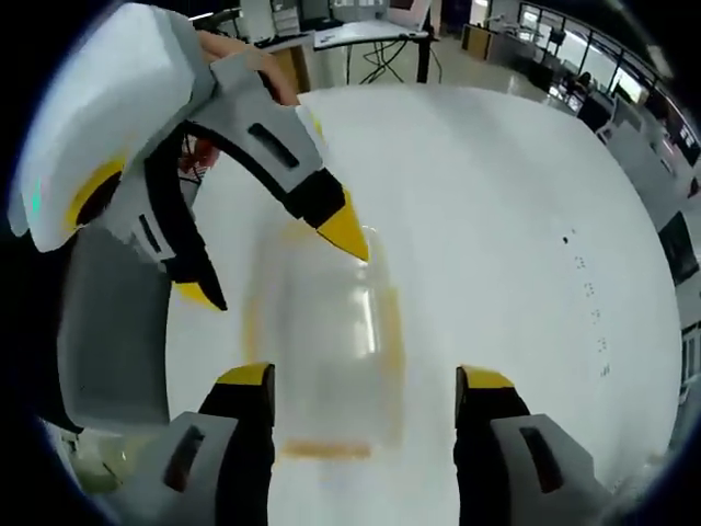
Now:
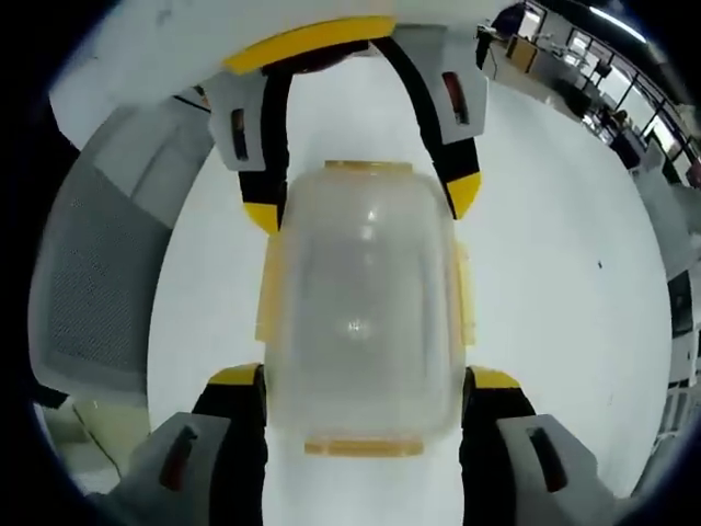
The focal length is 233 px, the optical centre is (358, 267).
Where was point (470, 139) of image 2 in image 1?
moved
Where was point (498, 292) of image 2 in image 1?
[444, 293]
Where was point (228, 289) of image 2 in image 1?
[221, 329]
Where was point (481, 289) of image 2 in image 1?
[425, 295]
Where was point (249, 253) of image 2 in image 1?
[232, 298]
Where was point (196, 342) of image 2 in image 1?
[203, 374]
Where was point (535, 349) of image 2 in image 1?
[494, 339]
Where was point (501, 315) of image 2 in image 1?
[449, 314]
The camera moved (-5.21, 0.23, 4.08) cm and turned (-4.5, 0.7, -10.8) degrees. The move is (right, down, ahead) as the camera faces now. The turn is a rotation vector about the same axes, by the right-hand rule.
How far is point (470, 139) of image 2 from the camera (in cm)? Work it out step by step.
Same point in image 1: it moved, so can't triangulate
Depth ~ 8.5 cm
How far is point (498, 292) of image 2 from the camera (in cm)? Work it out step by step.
Same point in image 1: (444, 293)
Lens distortion: too large to triangulate
Depth ~ 19.2 cm
